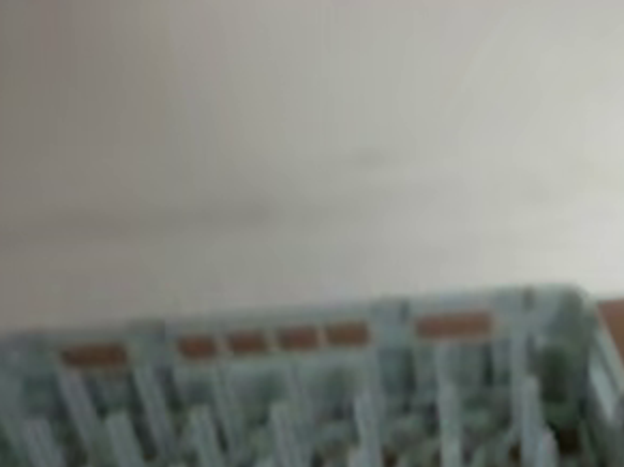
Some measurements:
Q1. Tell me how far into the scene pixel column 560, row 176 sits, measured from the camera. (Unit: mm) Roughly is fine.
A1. Around 624 mm

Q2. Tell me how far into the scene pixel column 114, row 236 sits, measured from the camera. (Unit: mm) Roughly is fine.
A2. Around 712 mm

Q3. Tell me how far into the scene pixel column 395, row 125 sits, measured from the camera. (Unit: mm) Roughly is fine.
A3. Around 628 mm

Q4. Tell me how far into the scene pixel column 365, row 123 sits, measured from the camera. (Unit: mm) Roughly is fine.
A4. Around 631 mm

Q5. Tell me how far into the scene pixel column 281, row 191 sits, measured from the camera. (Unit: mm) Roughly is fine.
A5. Around 669 mm

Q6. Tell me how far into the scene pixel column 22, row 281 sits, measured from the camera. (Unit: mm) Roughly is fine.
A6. Around 745 mm

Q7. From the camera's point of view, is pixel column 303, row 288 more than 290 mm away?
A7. Yes

